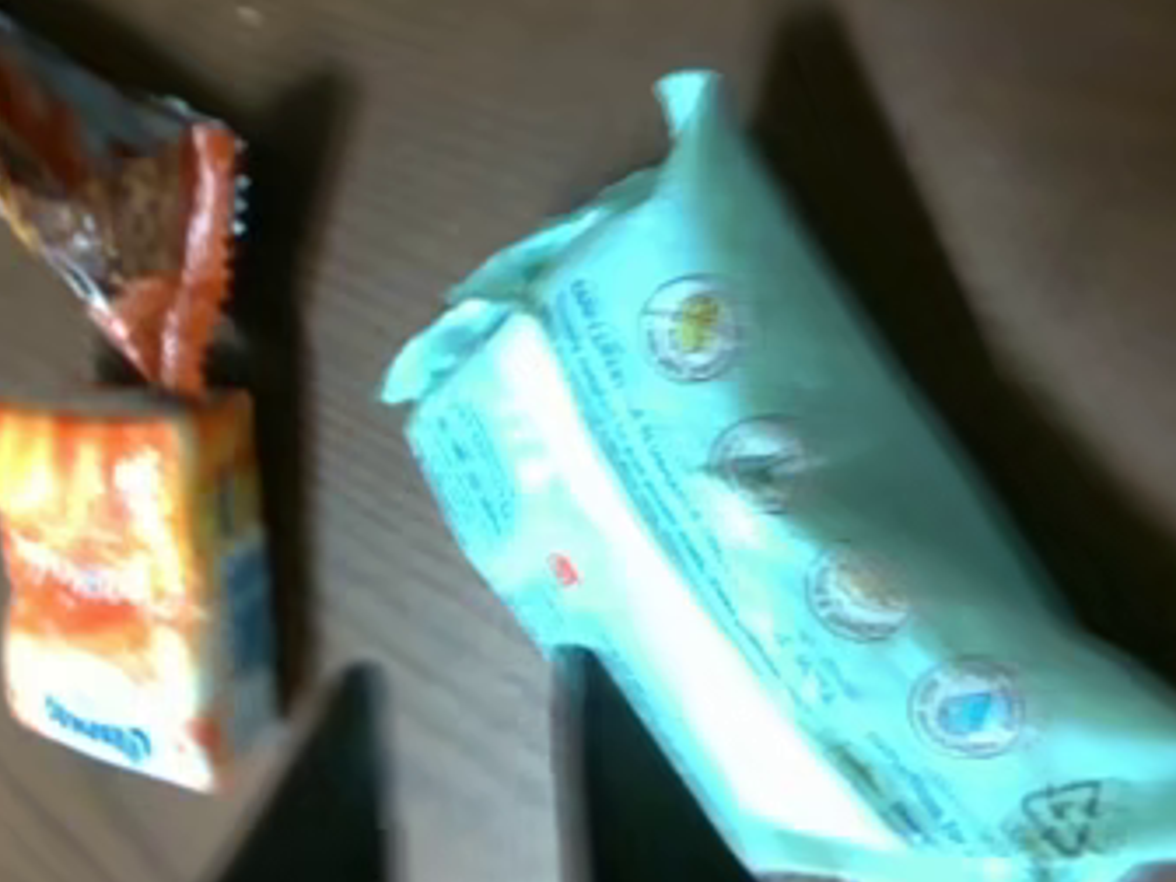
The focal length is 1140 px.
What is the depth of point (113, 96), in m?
0.23
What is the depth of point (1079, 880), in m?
0.14
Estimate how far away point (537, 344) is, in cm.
15.2
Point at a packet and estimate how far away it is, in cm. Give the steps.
Position in the image: (120, 477)
Edges: (111, 394), (150, 773)
Span in pixels = sqrt((150 - 111)**2 + (773 - 394)**2) = 381 px
Real span ~ 7.2 cm
Distance from the camera = focal length * real span / span in pixels = 1140 * 7.2 / 381 = 21.5 cm
